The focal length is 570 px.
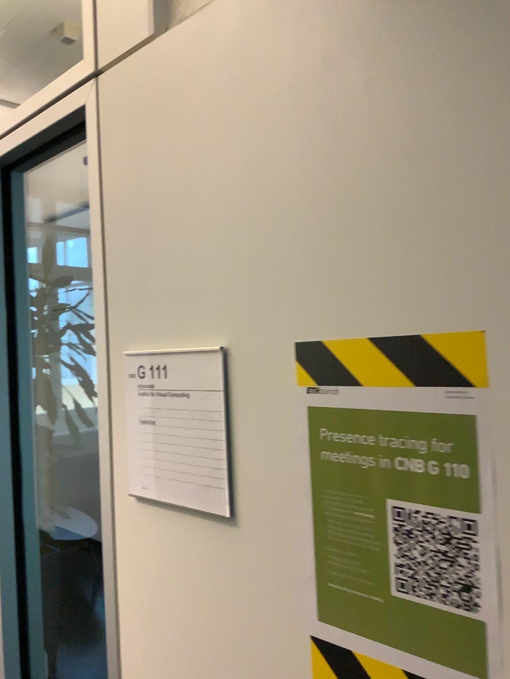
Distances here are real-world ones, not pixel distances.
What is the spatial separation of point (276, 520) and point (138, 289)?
1.26ft

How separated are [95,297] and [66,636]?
10.8 feet

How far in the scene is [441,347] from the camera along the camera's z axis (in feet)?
1.71

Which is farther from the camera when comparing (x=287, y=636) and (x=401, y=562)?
(x=287, y=636)

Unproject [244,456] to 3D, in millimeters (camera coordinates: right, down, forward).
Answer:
(-12, 151, 692)

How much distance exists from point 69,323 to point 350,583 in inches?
99.3

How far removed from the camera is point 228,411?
2.32 feet

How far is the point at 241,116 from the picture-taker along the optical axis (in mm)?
684

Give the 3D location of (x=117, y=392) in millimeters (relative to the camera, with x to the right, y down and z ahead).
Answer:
(-211, 93, 875)

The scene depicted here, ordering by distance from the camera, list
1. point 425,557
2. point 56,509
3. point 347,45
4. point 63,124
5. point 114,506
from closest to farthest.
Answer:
point 425,557
point 347,45
point 114,506
point 63,124
point 56,509

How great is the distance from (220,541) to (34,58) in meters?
2.47

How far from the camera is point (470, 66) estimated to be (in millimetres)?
496

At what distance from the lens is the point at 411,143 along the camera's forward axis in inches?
21.1

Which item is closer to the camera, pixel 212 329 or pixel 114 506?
pixel 212 329

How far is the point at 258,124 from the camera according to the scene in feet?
2.19

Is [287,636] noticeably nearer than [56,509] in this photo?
Yes

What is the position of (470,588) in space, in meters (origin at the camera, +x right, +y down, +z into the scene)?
(0.19, 0.23, 0.50)

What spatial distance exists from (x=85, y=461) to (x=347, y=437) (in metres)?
2.45

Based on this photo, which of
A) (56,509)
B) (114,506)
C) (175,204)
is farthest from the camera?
(56,509)

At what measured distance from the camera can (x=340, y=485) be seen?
1.96ft

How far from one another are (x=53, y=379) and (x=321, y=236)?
252cm

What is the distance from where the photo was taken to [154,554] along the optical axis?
2.68ft

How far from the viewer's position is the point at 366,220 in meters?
0.57
